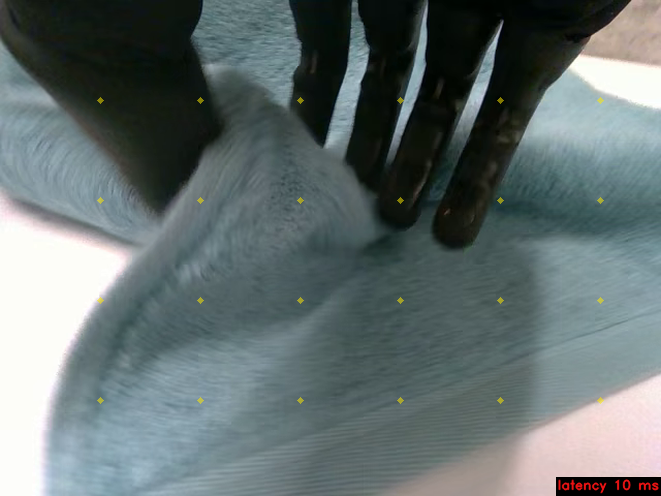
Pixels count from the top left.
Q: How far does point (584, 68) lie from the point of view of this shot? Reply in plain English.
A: Point (584, 68) sits about 539 millimeters away.
